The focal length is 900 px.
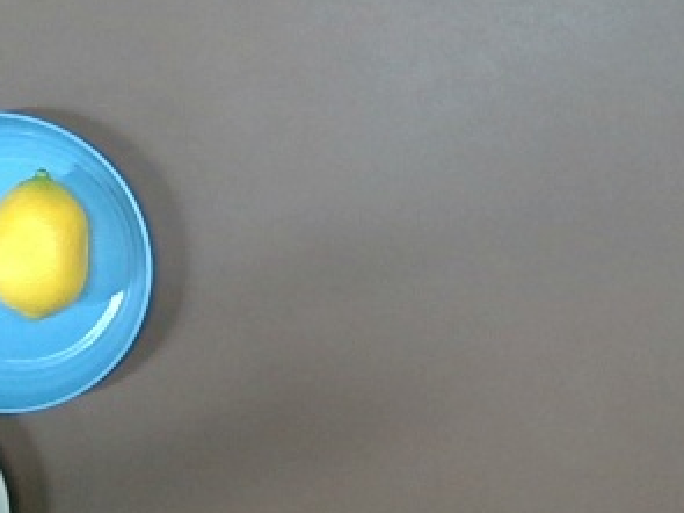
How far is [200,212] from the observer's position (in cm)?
61.2

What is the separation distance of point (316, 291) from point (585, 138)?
8.24 inches

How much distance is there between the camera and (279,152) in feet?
1.983

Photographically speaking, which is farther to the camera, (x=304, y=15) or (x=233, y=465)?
(x=233, y=465)

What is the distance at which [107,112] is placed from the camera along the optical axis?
0.606 metres

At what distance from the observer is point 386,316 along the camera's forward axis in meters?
0.616

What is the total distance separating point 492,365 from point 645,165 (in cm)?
17.1

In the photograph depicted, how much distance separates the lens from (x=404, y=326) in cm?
61.6

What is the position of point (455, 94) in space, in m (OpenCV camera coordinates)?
(0.076, -0.109, 0.594)

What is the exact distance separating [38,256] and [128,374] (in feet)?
0.378

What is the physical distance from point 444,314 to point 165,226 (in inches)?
7.80

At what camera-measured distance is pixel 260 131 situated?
60.3 centimetres

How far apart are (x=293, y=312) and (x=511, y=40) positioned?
0.234m

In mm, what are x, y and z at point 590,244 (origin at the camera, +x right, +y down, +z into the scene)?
(170, -8, 604)

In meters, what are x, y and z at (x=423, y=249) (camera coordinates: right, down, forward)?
(0.056, -0.005, 0.609)

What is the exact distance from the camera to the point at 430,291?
0.612m

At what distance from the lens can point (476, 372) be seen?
0.619 metres

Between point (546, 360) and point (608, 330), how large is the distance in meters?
0.048

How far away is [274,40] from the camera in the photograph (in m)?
0.594
